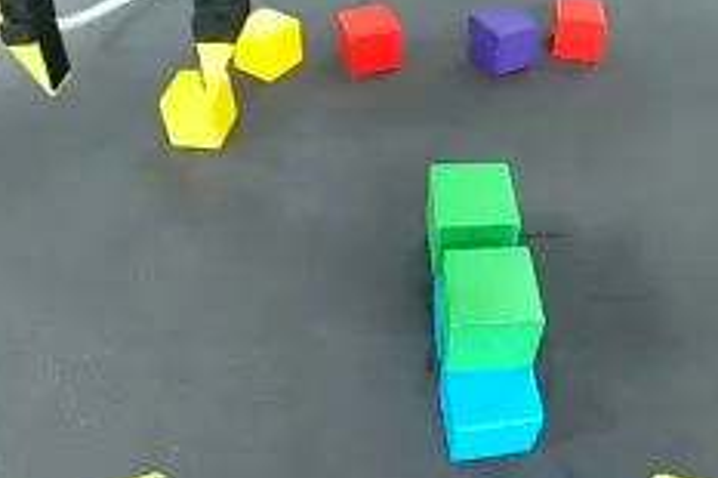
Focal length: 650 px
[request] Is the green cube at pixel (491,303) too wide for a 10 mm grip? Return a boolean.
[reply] true
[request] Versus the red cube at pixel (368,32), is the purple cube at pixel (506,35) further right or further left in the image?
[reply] right
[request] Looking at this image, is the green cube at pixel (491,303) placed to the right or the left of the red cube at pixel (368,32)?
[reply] right
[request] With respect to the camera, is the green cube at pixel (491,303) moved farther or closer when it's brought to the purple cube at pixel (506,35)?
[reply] farther
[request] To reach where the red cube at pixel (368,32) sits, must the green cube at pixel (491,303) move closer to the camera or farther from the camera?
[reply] farther
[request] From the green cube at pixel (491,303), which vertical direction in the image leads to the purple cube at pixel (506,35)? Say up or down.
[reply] up
